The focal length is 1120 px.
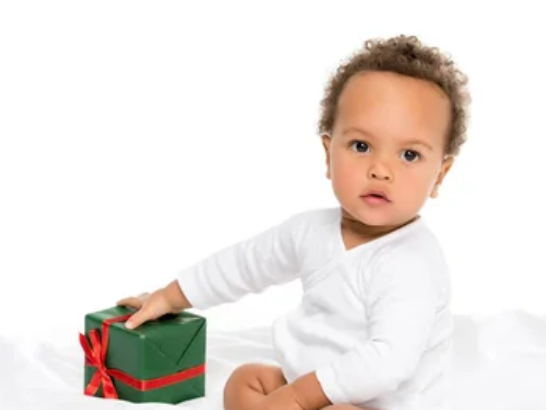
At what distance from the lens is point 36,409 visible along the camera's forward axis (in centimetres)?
231

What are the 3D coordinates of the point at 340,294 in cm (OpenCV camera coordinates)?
(13, 18, 222)

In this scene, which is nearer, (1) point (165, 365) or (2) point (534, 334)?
(1) point (165, 365)

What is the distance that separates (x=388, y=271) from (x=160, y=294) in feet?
1.91

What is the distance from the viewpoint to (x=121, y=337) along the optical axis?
238 cm

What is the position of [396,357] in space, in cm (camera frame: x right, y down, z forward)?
(23, 28, 207)

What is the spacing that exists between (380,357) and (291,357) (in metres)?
0.25

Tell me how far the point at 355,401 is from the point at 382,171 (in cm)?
44

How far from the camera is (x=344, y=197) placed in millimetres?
2183

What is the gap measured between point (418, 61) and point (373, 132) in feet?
0.54

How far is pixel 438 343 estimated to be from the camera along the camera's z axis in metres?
2.21

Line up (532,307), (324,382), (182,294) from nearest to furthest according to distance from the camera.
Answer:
(324,382) < (182,294) < (532,307)

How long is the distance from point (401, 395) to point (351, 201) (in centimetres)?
39

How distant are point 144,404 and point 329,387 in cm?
45

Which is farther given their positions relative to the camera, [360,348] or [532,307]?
[532,307]

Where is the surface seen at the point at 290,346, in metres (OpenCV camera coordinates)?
(0.04, 0.29, 2.28)

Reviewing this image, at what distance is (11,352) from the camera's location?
2629mm

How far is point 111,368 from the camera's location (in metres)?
2.42

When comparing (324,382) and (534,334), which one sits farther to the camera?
(534,334)

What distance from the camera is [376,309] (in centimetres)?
213

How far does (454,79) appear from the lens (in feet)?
7.25

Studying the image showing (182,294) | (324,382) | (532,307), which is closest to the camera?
(324,382)

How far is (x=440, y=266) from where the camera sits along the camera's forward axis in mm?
2218
